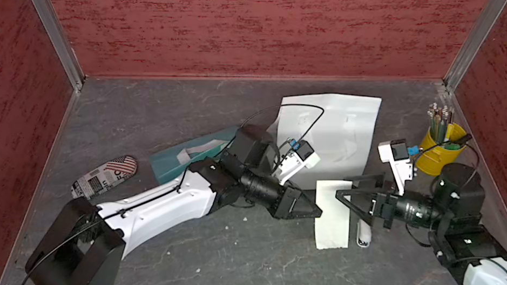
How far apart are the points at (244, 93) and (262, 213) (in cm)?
39.9
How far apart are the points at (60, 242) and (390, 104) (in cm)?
100.2
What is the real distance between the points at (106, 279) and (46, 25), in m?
0.85
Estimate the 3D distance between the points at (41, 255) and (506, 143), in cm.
108.2
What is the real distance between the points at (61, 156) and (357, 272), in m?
0.81
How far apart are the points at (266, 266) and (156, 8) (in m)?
0.72
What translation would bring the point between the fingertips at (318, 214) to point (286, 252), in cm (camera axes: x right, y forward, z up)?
-4.7, 14.3, -12.3
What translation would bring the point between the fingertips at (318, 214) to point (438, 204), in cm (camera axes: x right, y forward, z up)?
17.5, -11.0, 4.2
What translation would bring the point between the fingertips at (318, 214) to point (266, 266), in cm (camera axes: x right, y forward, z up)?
-9.5, 12.1, -14.8
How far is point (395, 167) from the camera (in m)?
0.67
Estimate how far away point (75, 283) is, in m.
0.45
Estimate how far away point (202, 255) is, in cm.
88.5
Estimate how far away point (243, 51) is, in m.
1.18
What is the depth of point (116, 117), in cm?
114.1
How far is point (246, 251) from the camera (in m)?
0.90
